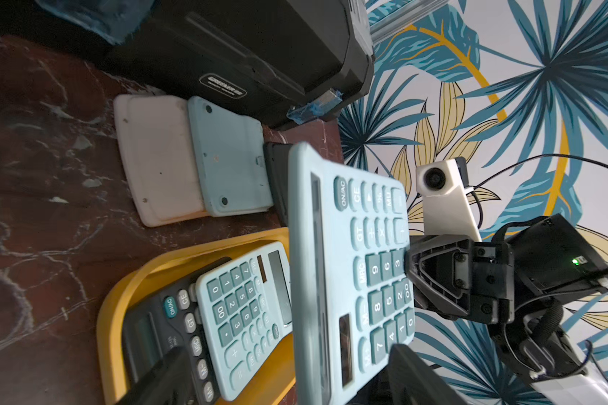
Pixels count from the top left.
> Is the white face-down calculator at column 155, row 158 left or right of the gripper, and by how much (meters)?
left by 0.126
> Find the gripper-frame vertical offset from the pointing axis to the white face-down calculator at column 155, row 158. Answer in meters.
up by 0.029
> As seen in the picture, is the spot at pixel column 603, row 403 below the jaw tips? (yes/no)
yes
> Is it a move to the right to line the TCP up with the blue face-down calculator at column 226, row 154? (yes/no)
no
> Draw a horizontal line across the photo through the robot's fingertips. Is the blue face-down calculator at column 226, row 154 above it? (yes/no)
yes
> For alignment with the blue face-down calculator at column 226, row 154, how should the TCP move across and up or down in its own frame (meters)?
left by 0.069 and up by 0.023
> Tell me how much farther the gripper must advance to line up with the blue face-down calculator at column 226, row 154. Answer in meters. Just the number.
0.210
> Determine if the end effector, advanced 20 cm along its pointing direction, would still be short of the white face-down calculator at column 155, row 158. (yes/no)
no
